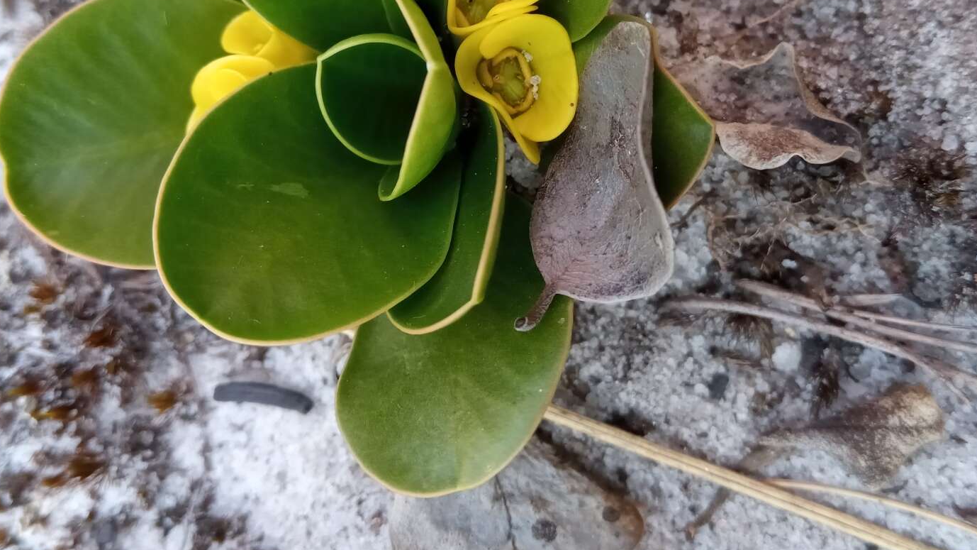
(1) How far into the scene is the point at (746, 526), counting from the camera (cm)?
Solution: Approximately 13 cm.
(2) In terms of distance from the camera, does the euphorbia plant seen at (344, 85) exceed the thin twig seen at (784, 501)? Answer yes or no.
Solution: No
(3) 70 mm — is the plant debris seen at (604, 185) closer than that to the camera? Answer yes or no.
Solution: No
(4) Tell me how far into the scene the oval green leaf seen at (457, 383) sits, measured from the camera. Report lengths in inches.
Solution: Roughly 4 in from the viewpoint.
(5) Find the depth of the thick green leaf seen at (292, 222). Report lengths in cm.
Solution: 10 cm or so.
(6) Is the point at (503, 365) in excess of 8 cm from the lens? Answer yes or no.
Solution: Yes
